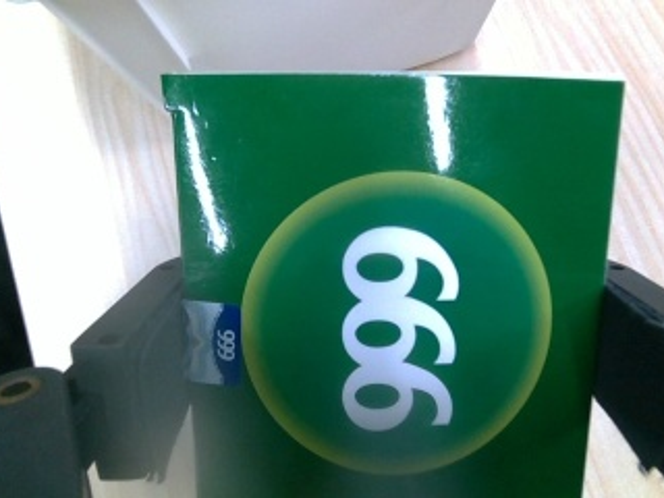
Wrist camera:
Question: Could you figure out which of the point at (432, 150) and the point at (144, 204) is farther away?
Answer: The point at (144, 204)

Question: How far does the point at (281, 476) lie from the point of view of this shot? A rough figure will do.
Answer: 0.08 m

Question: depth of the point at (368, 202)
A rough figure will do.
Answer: 0.07 m

